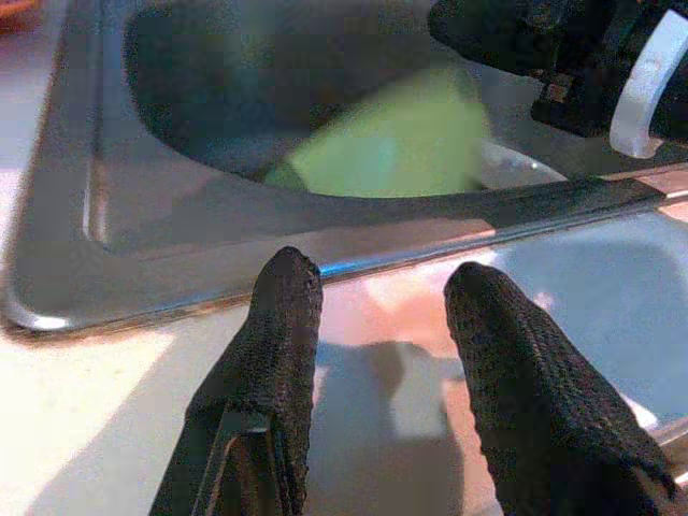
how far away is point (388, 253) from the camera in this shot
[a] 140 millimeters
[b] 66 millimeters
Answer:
[a]
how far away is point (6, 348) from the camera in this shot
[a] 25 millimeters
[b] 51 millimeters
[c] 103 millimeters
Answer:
[c]
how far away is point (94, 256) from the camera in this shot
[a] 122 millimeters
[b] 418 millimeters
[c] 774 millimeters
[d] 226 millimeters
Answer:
[a]
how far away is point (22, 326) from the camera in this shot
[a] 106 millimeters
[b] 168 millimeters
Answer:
[a]
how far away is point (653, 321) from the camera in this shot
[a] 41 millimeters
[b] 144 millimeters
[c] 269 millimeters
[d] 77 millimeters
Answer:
[b]
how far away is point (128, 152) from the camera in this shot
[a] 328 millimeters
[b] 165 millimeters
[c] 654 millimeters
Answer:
[b]
